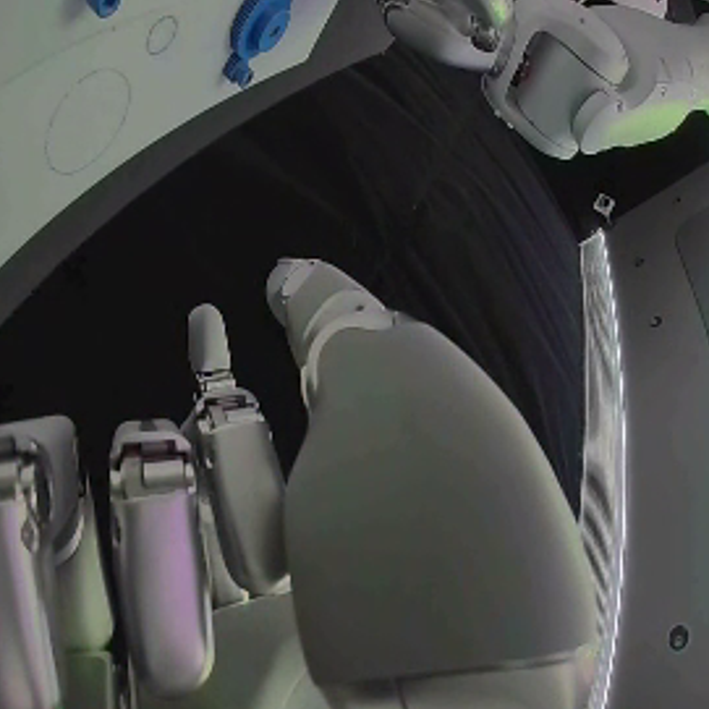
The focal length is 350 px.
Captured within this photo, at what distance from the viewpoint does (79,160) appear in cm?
17.4

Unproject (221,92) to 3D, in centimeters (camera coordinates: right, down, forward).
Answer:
(-11.9, -20.0, 28.2)

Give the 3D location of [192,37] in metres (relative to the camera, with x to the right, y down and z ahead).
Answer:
(-0.106, -0.181, 0.193)

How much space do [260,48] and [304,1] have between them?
84mm

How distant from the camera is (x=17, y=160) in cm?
12.2

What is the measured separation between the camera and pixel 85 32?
0.353ft

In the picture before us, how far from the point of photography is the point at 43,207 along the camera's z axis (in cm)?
16.6

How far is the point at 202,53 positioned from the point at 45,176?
13.7cm

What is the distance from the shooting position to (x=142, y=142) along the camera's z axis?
0.751 ft

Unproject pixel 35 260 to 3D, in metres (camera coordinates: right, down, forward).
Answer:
(-0.248, -0.066, 0.201)

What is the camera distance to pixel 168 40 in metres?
0.175

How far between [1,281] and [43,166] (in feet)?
0.291

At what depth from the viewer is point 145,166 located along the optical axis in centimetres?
28.2

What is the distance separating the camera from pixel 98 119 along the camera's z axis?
0.166 metres

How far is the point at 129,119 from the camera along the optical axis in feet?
0.640
